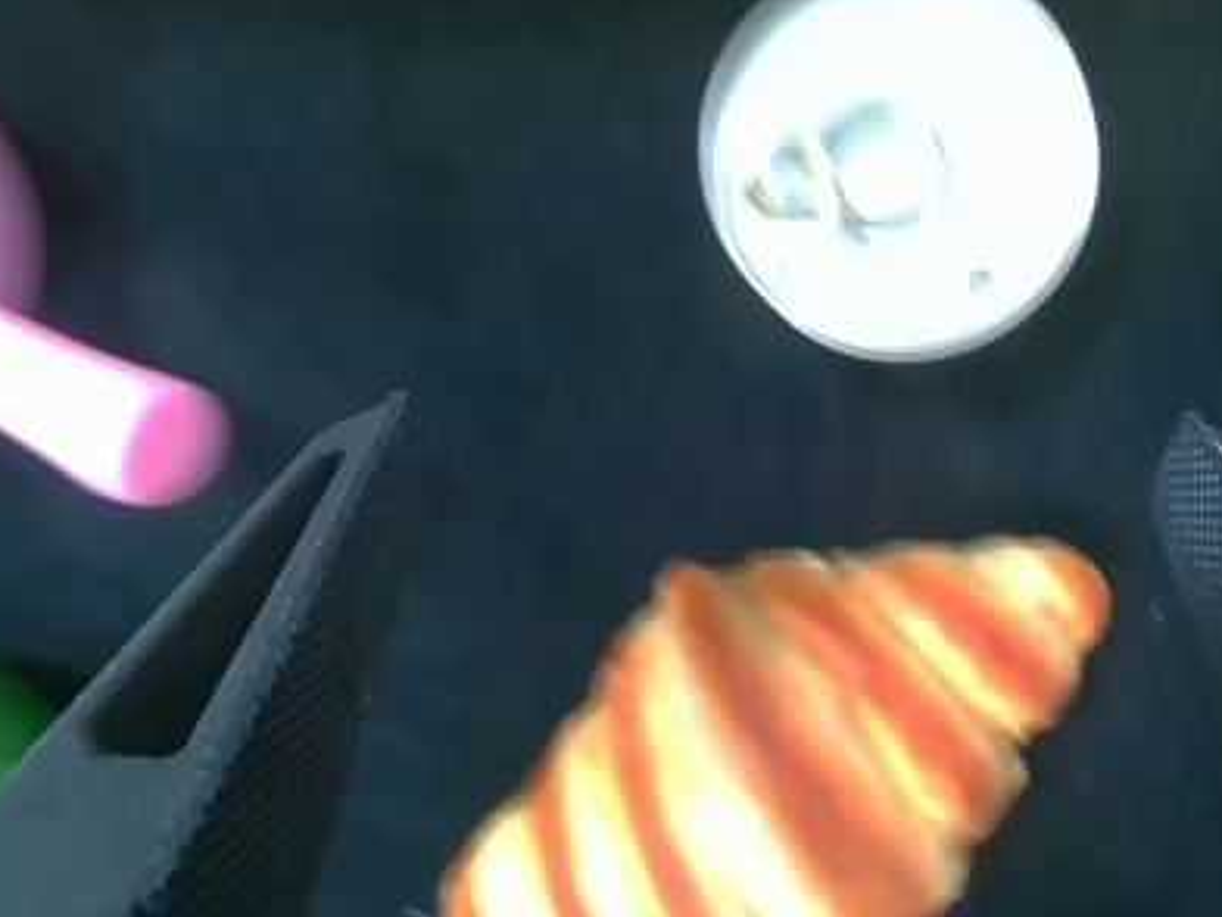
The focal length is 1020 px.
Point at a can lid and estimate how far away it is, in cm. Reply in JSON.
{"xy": [896, 123], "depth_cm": 17.6}
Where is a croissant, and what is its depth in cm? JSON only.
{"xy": [752, 812], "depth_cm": 17.6}
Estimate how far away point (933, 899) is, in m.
0.190
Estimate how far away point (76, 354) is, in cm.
16.4
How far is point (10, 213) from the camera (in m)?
0.213
